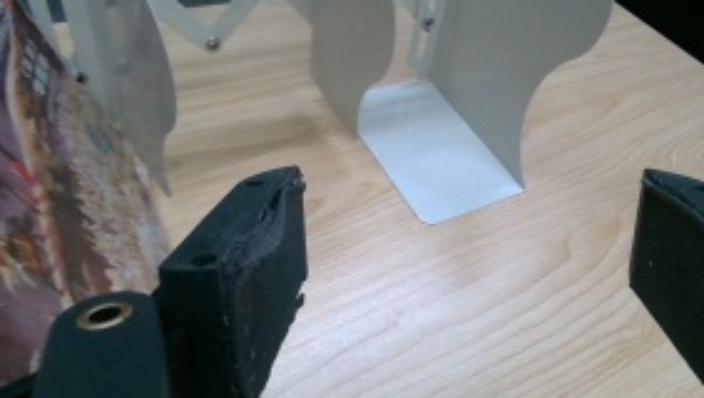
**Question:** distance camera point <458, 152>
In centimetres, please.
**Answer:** around 38.7 centimetres

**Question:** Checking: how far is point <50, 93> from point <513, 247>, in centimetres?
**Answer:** around 26.3 centimetres

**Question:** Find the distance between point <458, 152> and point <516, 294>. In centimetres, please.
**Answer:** around 11.8 centimetres

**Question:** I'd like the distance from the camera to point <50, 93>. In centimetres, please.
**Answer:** around 26.3 centimetres

